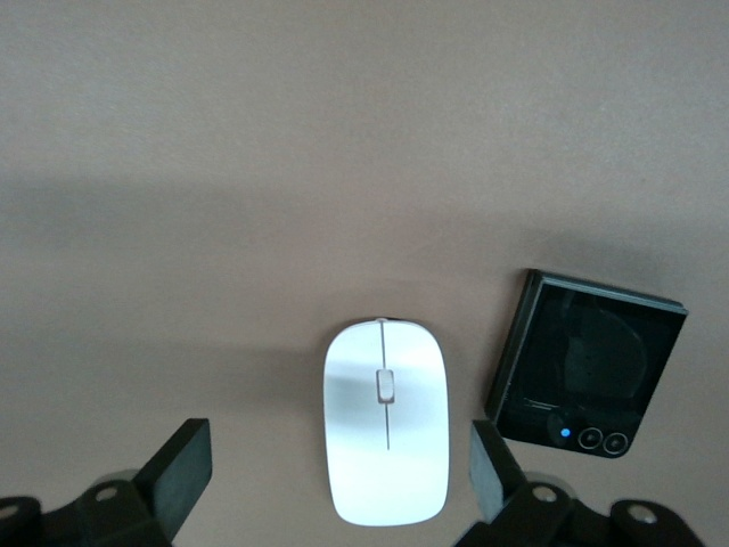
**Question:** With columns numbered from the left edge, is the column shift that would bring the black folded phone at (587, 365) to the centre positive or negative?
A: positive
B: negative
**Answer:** B

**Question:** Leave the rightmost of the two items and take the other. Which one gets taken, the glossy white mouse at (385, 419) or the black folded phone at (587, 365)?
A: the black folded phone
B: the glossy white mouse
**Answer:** B

